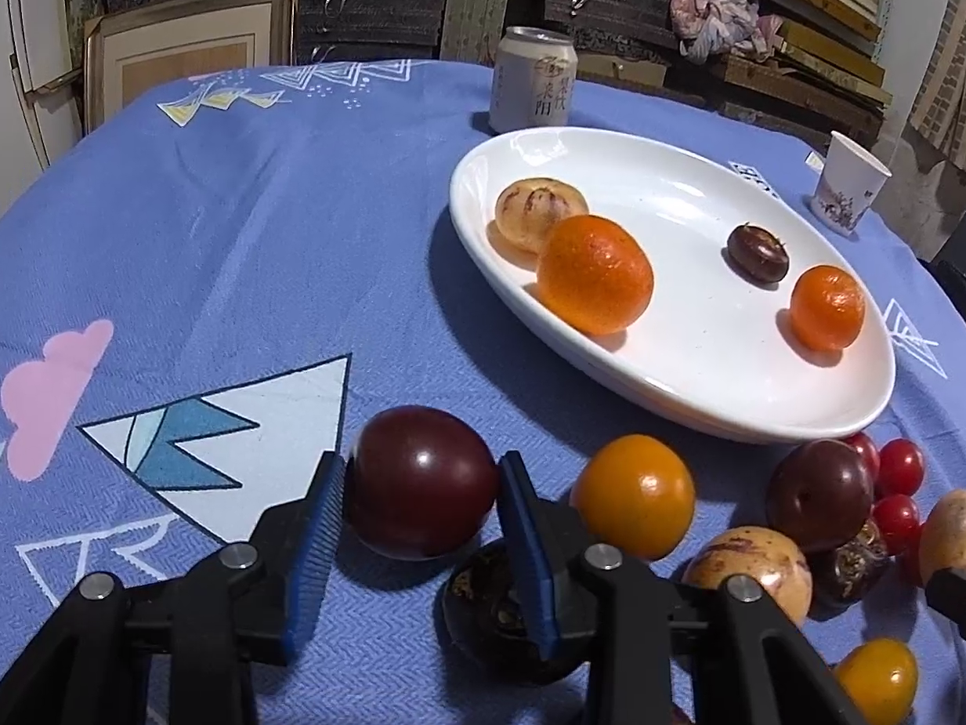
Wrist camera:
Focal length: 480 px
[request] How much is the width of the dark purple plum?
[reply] 1.4 inches
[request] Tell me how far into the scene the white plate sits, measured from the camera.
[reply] 7.8 inches
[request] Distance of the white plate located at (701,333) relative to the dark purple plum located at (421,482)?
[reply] 6.5 inches
